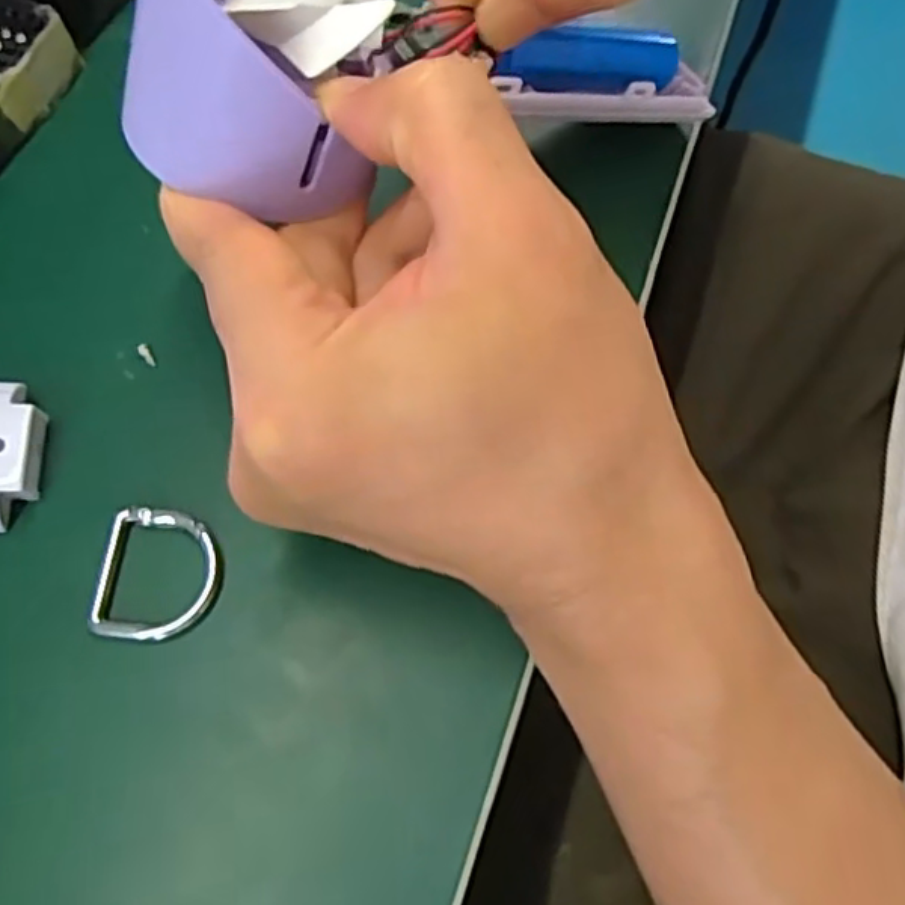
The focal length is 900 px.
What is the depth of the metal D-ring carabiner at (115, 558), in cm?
23.2
